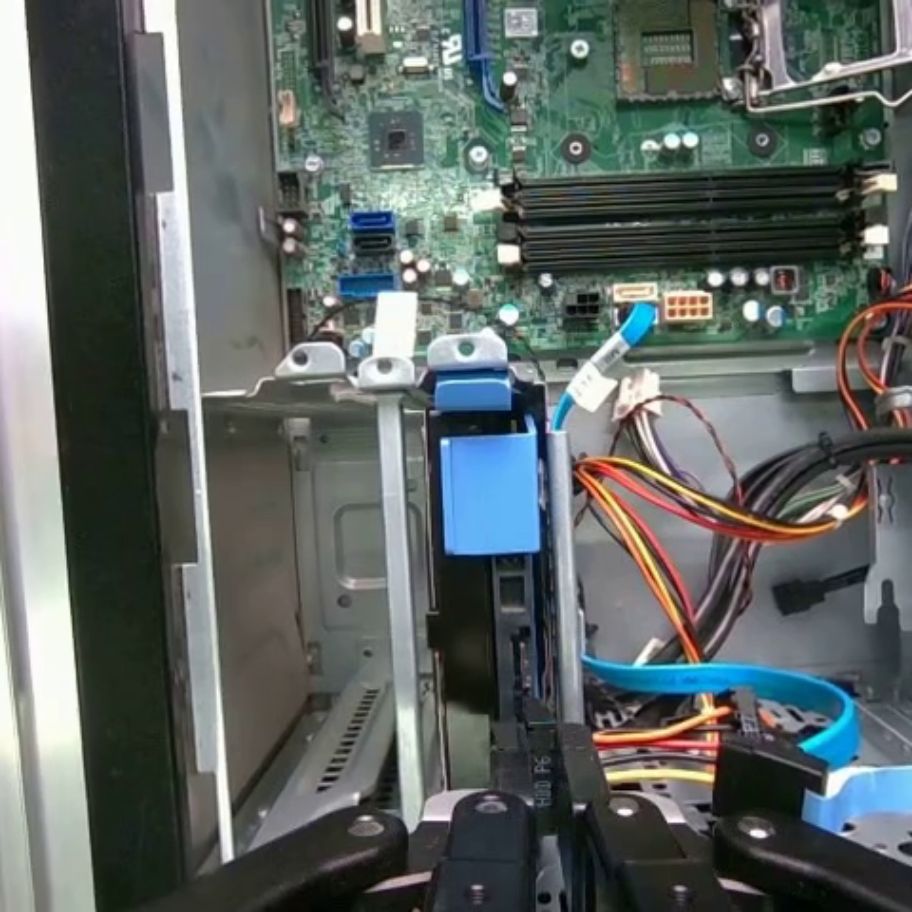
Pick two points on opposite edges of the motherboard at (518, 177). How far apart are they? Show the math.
Actual size ≈ 23.0 cm
Endpoints: (280, 177), (867, 177)
Size in pixels = 867 − 280 = 587 px
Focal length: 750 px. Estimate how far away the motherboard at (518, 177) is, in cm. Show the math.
Distance from the camera = focal length × actual size / size in pixels = 750 × 23.0 / 587 = 29.4 cm
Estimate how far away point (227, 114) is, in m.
0.26
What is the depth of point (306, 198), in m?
0.30
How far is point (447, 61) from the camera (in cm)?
30.1
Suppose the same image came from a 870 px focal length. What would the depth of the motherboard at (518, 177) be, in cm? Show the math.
Distance from the camera = focal length × actual size / size in pixels = 870 × 23.0 / 587 = 34.1 cm
